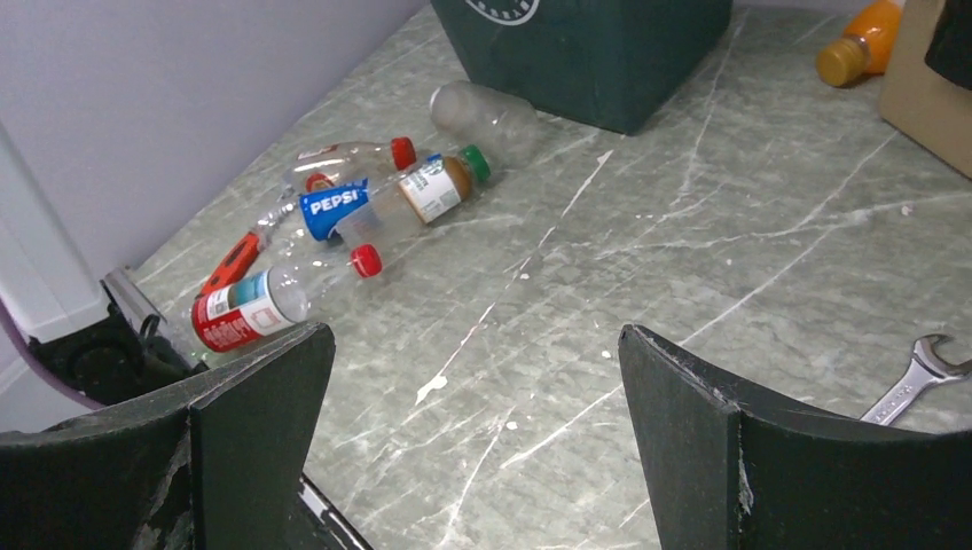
Q: lateral offset of the wrench located at [930, 371] from the end effector's fingertips. [mm] -> Roughly 293 mm to the right.
How far to go forward till I'm level with the wrench located at [930, 371]? [mm] -> The wrench located at [930, 371] is 79 mm ahead.
